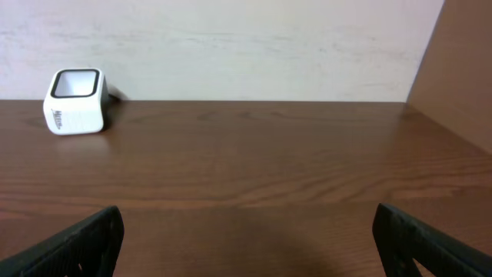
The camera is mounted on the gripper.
- Quick check: fingertips to the small white scanner, along the approach axis, how far, in inches? Digits only.
= 13.5
- How far across, left or right, is the small white scanner from the jaws, in inches? Digits only. Use signs: + is right.
= -11.3
